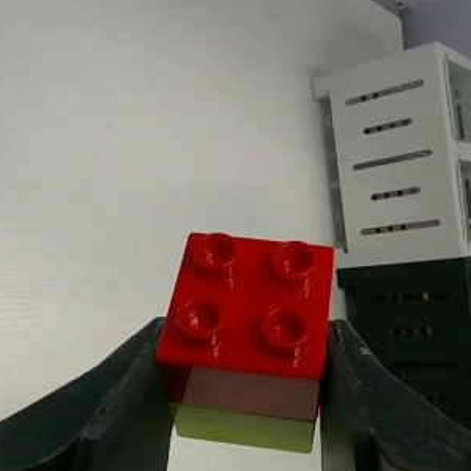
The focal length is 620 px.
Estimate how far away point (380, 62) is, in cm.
55.8
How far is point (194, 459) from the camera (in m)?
0.434
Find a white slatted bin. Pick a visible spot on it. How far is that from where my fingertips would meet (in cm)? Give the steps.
Where the fingertips would meet: pixel (240, 333), depth ≈ 14.9 cm
White slatted bin: pixel (407, 111), depth ≈ 54.5 cm
Forward = object depth - fingertip depth = 54.5 - 14.9 = 39.6 cm
Right of the fingertips ≈ 13.3 cm
Down from the fingertips ≈ -15.2 cm
Total distance = √(forward² + right² + down²) = √(39.6² + 13.3² + (-15.2)²) = 44.5 cm
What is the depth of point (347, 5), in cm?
67.6
